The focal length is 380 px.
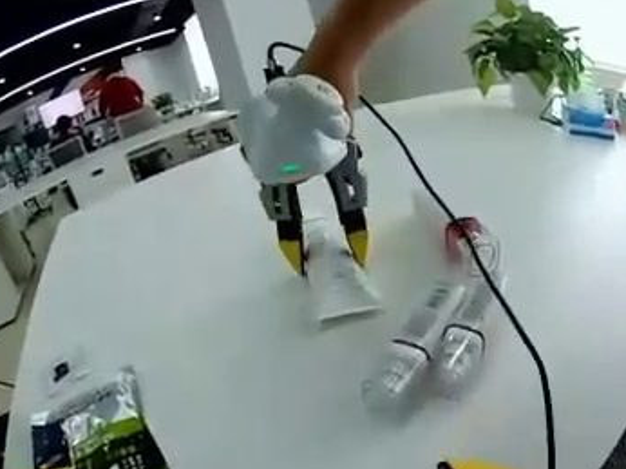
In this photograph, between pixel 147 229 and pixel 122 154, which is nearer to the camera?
pixel 147 229

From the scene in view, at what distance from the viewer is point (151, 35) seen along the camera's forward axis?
4.824 m

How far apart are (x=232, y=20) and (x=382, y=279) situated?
8.784 ft

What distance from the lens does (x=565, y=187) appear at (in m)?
0.472

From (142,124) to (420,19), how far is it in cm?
263.9

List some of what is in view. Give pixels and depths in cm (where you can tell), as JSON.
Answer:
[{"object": "black cable", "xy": [480, 265]}, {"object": "table", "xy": [201, 328], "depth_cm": 31.8}, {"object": "tube", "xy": [337, 279], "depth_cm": 34.2}, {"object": "potted plant", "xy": [527, 47], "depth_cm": 86.5}, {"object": "green packet", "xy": [111, 455], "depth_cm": 19.8}]

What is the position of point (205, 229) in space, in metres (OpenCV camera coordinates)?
(-0.153, -0.010, 0.535)

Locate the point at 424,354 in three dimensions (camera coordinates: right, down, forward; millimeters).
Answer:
(75, 75, 234)

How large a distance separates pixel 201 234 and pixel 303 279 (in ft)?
0.703

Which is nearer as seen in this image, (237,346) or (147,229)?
(237,346)

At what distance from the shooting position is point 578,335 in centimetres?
23.2

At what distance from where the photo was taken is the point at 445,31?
8.096 ft

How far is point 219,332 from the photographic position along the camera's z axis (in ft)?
1.017

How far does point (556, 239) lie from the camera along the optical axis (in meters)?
0.354

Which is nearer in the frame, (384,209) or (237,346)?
(237,346)

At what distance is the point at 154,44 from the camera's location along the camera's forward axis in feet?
16.429

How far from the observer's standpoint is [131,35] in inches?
183.61

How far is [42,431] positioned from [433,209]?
457 mm
